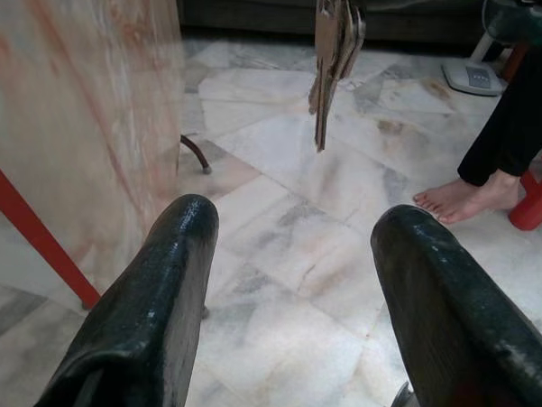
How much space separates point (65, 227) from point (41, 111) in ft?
0.271

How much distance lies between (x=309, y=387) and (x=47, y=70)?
2.466ft

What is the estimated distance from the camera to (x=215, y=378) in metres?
0.773

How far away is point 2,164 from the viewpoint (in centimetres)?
19.9

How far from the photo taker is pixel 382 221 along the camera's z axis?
0.103 m

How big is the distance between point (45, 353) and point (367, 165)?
1028 millimetres

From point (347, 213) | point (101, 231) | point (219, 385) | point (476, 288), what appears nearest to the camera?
point (476, 288)

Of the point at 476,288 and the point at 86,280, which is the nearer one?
the point at 476,288

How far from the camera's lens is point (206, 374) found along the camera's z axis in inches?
30.58

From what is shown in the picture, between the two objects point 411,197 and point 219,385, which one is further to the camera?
point 411,197

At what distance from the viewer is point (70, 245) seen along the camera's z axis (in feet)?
0.890

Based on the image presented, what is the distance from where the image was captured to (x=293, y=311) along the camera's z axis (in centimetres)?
87.8

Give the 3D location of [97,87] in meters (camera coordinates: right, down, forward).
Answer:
(-0.168, -0.112, 0.352)

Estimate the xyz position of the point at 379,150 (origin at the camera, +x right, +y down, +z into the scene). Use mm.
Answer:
(371, -183, 1256)

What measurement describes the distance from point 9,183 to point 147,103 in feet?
1.306

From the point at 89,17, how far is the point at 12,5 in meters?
0.138

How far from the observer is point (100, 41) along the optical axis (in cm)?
36.8

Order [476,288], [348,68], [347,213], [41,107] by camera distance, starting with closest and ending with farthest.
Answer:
[476,288] < [348,68] < [41,107] < [347,213]

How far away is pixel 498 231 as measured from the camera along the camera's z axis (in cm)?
111.0

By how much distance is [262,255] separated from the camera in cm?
96.7

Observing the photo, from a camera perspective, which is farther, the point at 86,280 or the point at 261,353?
the point at 261,353

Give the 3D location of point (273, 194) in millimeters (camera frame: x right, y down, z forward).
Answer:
(8, -28, 1101)

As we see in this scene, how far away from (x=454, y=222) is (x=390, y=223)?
1069 millimetres
